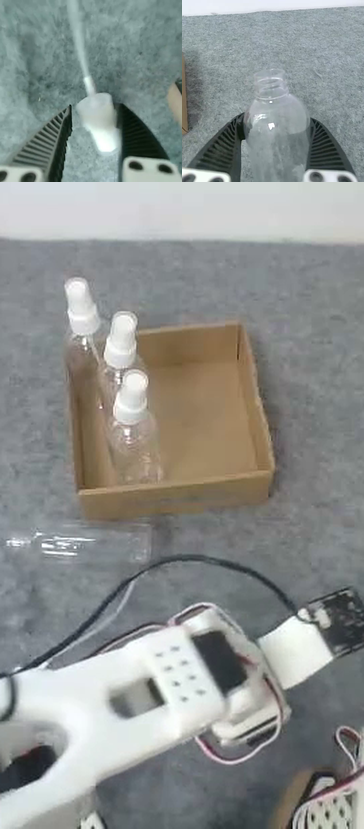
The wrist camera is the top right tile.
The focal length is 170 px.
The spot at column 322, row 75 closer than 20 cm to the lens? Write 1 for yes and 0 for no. 0
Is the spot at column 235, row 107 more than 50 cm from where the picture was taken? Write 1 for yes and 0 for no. 0
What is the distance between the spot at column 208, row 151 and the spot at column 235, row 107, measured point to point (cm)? Around 18.2 cm.
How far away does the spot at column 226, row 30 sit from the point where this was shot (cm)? Roughly 39.9 cm.
